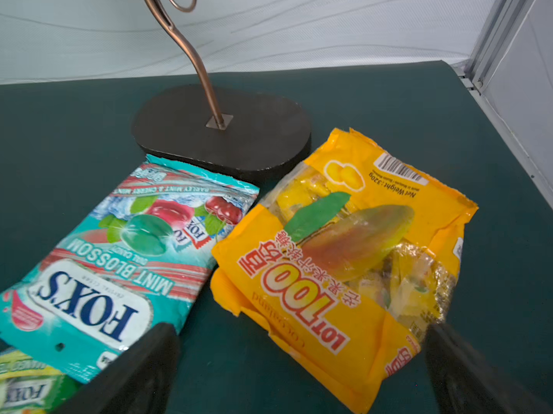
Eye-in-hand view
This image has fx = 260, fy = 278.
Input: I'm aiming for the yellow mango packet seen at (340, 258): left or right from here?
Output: That's right.
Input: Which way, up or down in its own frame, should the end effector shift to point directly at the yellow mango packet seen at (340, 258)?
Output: Move down.
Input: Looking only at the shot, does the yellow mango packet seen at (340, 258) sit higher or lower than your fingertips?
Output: In the shot, the yellow mango packet seen at (340, 258) appears higher than the fingertips.
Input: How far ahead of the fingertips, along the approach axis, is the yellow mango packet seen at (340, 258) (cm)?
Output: 7.6 cm ahead.
